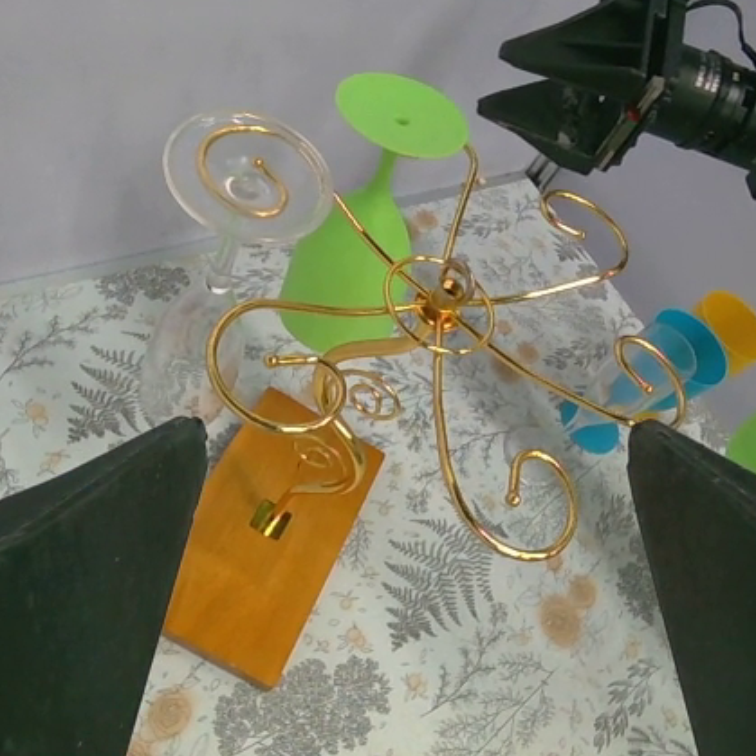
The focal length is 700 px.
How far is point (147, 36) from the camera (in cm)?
47.1
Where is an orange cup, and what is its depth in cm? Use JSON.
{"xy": [724, 311], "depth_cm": 72.2}
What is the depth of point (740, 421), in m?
0.90
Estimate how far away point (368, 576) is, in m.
0.58
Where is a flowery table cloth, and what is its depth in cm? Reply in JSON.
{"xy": [448, 654], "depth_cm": 56.9}
